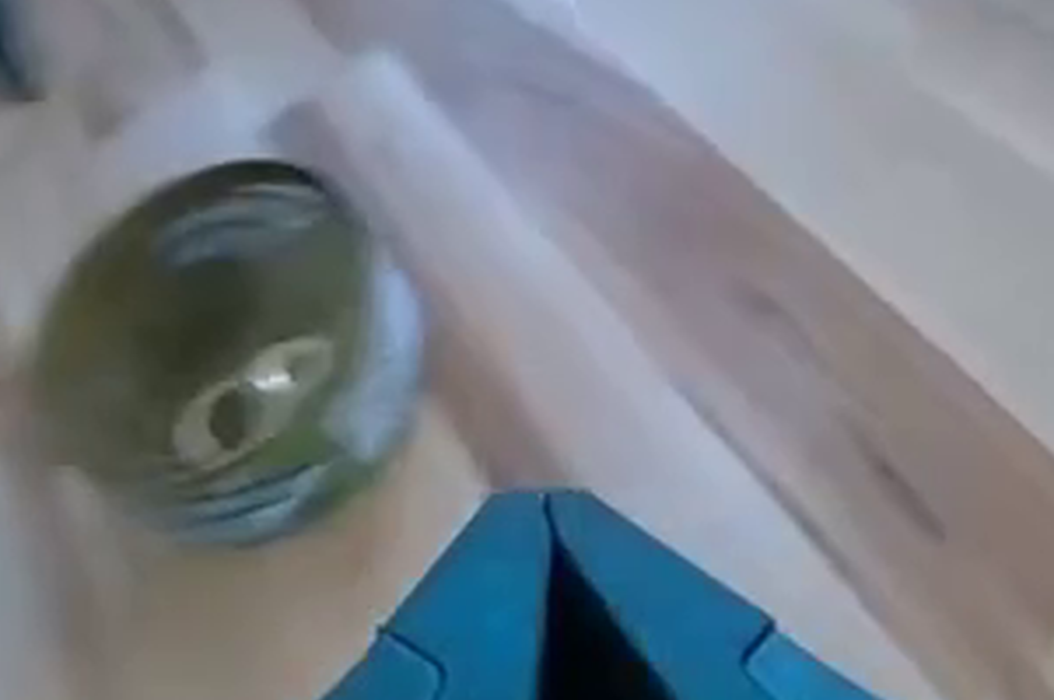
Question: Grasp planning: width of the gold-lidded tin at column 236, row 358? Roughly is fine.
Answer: 8 cm

